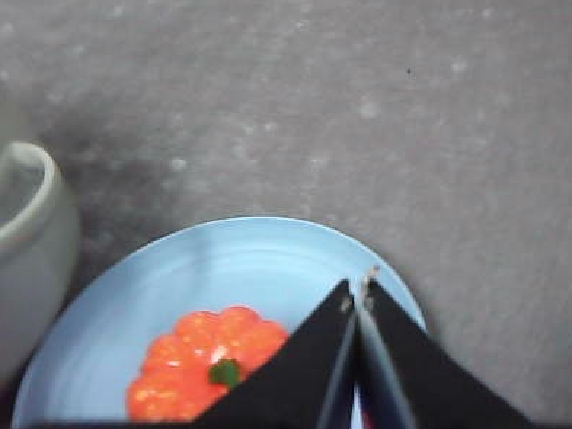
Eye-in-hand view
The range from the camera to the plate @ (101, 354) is 14.5 in.
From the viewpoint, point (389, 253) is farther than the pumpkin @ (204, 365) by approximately 3.8 in.
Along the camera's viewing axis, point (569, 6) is 21.3 in out.
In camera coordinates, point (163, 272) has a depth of 15.5 in.
